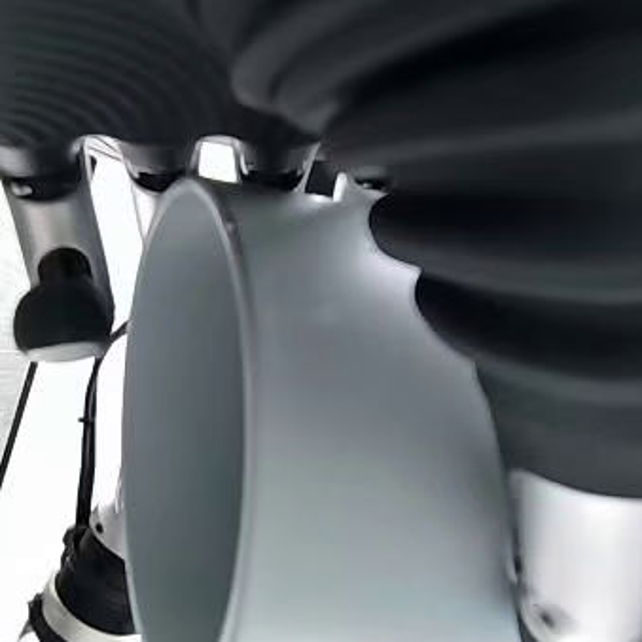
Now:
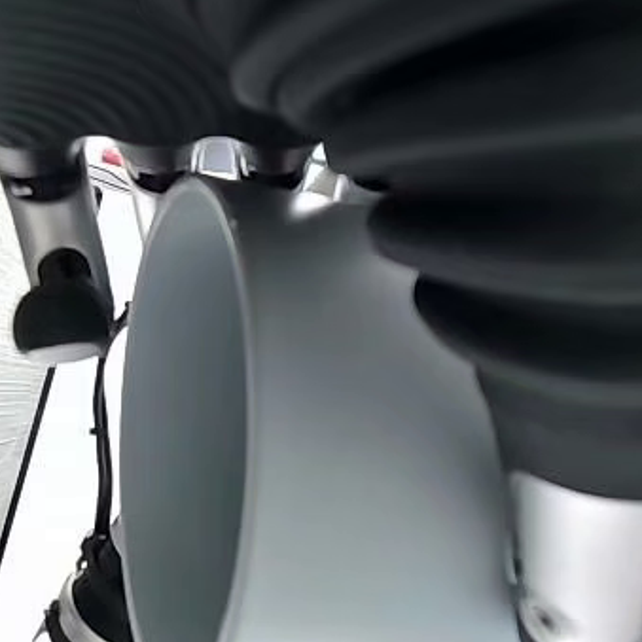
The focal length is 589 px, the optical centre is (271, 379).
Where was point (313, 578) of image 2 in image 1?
moved
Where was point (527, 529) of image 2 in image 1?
on the gripper
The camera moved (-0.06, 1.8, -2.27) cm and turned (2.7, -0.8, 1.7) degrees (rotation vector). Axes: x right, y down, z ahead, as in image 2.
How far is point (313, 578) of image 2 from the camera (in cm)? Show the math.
Same point in image 1: it moved, so can't triangulate
Depth ≈ 7.8 cm
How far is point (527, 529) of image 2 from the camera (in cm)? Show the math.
Same point in image 1: it moves with the camera, so can't triangulate
Depth ≈ 7.4 cm
